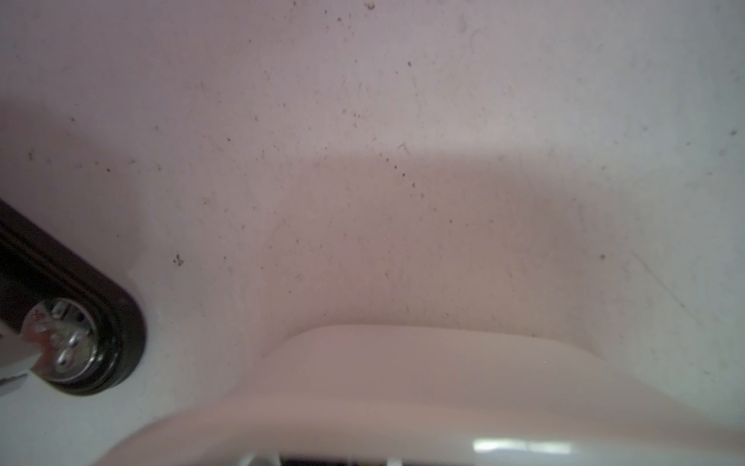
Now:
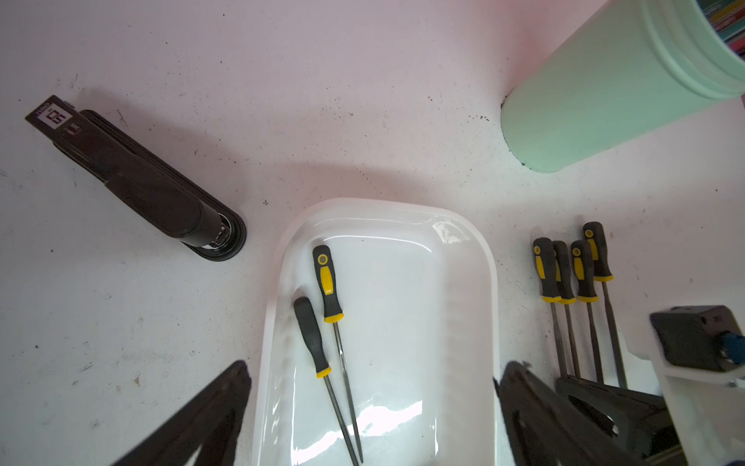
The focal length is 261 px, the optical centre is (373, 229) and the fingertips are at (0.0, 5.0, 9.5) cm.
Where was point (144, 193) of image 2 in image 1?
out of view
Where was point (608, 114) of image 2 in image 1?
out of view
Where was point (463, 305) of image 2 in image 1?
out of view
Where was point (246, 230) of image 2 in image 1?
[143, 324]
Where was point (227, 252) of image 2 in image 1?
[98, 383]
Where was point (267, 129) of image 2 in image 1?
[167, 78]
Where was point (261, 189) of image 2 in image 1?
[167, 230]
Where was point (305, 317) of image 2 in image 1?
out of view
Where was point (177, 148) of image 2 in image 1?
out of view
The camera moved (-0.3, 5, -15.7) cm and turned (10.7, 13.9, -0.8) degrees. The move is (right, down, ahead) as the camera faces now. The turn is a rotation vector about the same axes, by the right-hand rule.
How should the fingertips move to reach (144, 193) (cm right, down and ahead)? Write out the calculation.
Same point in image 1: out of view, so can't triangulate
Estimated depth ~ 16.3 cm
Right of the camera ~ -14.4 cm
Down from the camera ~ -2.1 cm
Offset = (right, down, depth) - fingertips = (-14.4, -2.1, 16.3) - (0.0, 5.0, 9.5) = (-14.4, -7.1, 6.8) cm
Between the fingers? no
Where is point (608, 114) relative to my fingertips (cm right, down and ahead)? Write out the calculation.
Same point in image 1: out of view, so can't triangulate
Estimated depth ~ 20.5 cm
Right of the camera ~ 18.5 cm
Down from the camera ~ -8.5 cm
Offset = (right, down, depth) - fingertips = (18.5, -8.5, 20.5) - (0.0, 5.0, 9.5) = (18.5, -13.5, 11.0) cm
Between the fingers? no
